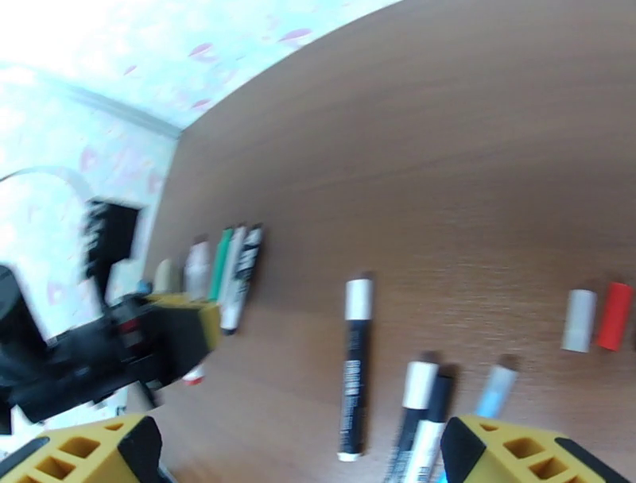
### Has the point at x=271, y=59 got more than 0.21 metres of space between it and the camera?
Yes.

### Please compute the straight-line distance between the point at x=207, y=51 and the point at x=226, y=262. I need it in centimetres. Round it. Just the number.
41

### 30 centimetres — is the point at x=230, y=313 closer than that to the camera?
No.

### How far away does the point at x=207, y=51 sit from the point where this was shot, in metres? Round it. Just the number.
0.50

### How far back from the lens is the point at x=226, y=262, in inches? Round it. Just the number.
16

